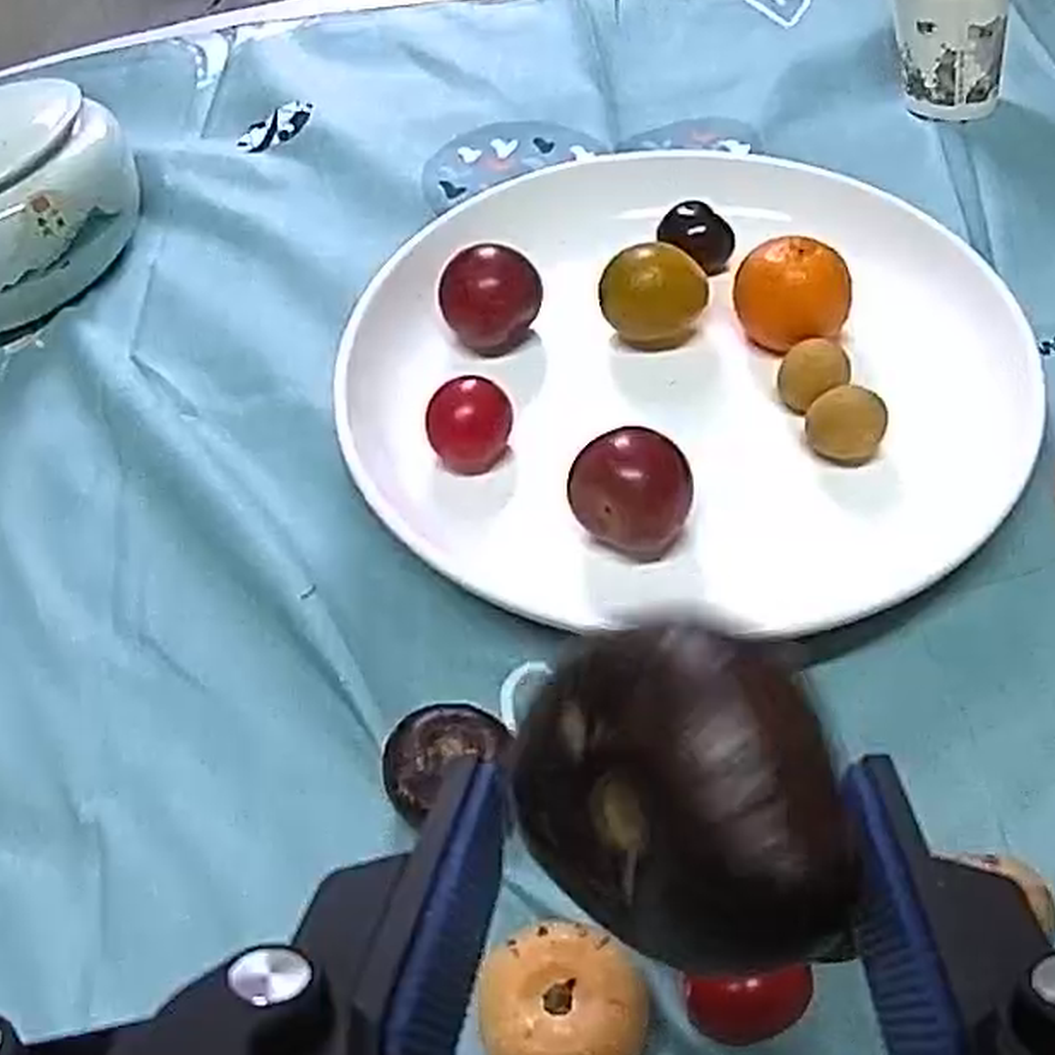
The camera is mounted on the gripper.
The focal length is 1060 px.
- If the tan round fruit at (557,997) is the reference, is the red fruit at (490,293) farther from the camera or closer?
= farther
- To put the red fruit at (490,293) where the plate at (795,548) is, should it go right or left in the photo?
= right
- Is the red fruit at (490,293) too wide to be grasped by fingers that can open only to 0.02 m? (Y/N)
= Y
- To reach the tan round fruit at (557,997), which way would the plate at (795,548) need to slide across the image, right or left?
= left
